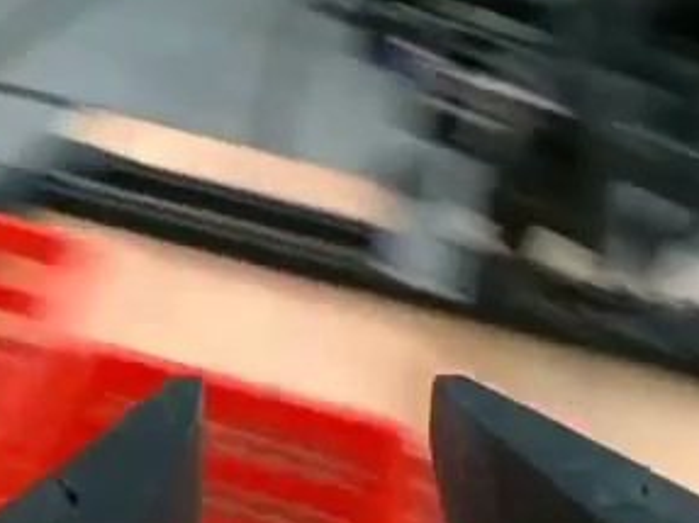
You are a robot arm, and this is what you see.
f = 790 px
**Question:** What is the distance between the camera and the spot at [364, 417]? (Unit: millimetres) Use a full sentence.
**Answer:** From the lens, the spot at [364, 417] is about 232 mm away.

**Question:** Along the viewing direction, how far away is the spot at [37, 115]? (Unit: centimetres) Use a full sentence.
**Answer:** The z-distance from the camera to the spot at [37, 115] is 234.8 cm.

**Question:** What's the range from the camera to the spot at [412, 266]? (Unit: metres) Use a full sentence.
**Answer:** The range from the camera to the spot at [412, 266] is 0.601 m.

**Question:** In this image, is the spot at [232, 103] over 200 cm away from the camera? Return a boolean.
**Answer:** True

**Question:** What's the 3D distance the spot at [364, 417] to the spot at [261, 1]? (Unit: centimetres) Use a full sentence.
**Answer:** As the crow flies, the spot at [364, 417] to the spot at [261, 1] is 351.3 cm.

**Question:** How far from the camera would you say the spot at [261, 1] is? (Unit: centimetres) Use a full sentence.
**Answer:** The range from the camera to the spot at [261, 1] is 350.5 cm.

